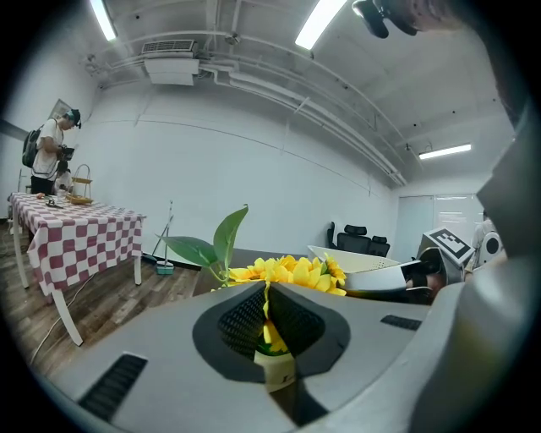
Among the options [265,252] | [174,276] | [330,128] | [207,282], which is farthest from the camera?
[330,128]

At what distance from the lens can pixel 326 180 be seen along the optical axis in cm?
218.5

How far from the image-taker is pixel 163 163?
1416mm

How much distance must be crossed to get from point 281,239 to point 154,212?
1.913m

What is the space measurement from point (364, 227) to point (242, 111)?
2.627m

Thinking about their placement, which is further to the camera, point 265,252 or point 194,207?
point 194,207

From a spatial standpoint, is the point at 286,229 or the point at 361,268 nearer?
the point at 361,268

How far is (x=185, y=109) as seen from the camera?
1.433 meters

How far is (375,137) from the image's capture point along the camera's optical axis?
2334 millimetres

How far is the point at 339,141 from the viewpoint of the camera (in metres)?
2.297

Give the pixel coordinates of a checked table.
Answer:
(75, 233)

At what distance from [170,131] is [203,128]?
0.514 m

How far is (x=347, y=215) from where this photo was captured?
7.719 ft

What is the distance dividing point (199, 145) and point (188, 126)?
380mm

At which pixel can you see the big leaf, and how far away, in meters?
(226, 241), 0.136 meters

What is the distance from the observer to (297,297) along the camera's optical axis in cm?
7.5

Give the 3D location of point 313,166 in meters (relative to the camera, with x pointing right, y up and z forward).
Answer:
(0.754, 0.876, 2.095)

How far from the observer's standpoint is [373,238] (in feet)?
7.815

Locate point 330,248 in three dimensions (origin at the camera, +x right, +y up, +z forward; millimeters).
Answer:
(1014, -546, 2014)
